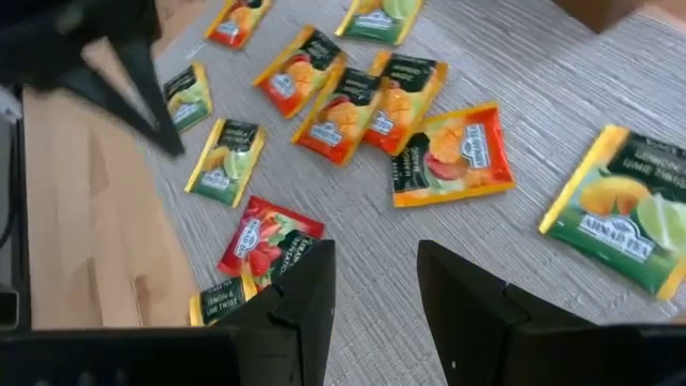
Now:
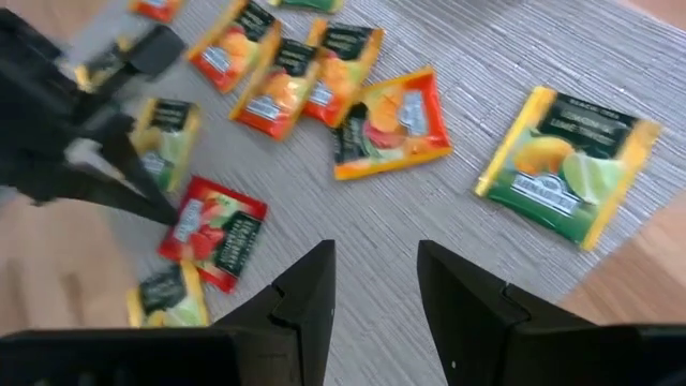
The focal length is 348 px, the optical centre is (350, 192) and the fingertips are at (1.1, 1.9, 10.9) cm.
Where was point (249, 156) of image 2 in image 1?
[309, 178]
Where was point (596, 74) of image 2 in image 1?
[677, 115]
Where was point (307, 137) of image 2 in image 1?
[367, 164]
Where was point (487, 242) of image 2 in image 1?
[550, 282]
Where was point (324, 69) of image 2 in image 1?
[386, 98]
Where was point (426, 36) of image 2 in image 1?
[490, 70]
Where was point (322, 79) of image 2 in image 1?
[384, 108]
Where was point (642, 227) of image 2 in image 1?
out of view
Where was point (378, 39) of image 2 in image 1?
[443, 72]
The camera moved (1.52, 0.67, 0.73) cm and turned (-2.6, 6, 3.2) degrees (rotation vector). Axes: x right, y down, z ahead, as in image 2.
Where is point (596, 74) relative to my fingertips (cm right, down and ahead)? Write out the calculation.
In image 1: (677, 115)
Lens distortion: small
Without the rotation = (677, 115) rotated by (2.6, -6, -3.2) degrees = (613, 90)
Parallax in x = 613 - 596 = 17 px
Pixels from centre = 613 - 350 = 263 px
Depth = (focal length * move right - pixels from centre * move ahead) / parallax = (348 * 1.52 - 263 * 0.73) / 17 = (528.96 - 191.99) / 17 = 336.97 / 17 = 19.8 cm
Right of the camera: about 14.2 cm
Down from the camera: about -6.8 cm
From the fingertips = (right, down, depth) - fingertips = (14.2, -6.8, 19.8) - (1.1, 1.9, 10.9) = (13.1, -8.7, 8.9) cm
If I closed now, would that point be between the fingertips? no
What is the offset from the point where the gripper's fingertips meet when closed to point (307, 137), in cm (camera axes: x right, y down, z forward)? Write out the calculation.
In image 1: (367, 164)
Lens distortion: small
Without the rotation = (367, 164) rotated by (2.6, -6, -3.2) degrees = (328, 148)
Parallax in x = 328 - 307 = 21 px
Pixels from centre = 328 - 350 = -22 px
Depth = (focal length * move right - pixels from centre * move ahead) / parallax = (348 * 1.52 - (-22) * 0.73) / 21 = (528.96 - (-16.06)) / 21 = 545.02 / 21 = 26.0 cm
Right of the camera = (x - centre x) * depth / focal length = (307 - 350) * 26.0 / 348 = -3.2 cm
Down from the camera = (y - centre y) * depth / focal length = (137 - 192) * 26.0 / 348 = -4.1 cm
From the fingertips = (right, down, depth) - fingertips = (-3.2, -4.1, 26.0) - (1.1, 1.9, 10.9) = (-4.3, -6.0, 15.1) cm
If I closed now, would that point be between the fingertips? no
